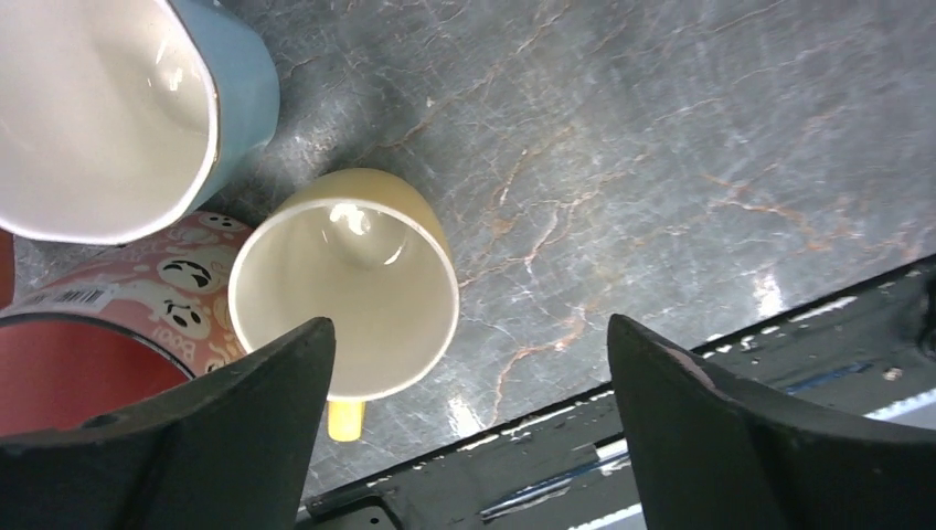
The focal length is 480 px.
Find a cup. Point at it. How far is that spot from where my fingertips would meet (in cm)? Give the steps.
Where the fingertips would meet: at (469, 326), depth ≈ 14.9 cm
Cup: at (346, 258), depth ≈ 26.7 cm
Forward = object depth - fingertip depth = 26.7 - 14.9 = 11.8 cm
Right of the fingertips ≈ -7.0 cm
Down from the fingertips ≈ -2.3 cm
Straight-line distance = √(forward² + right² + down²) = √(11.8² + (-7.0)² + (-2.3)²) = 13.9 cm
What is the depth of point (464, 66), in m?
0.238
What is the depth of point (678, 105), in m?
0.259
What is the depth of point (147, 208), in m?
0.144
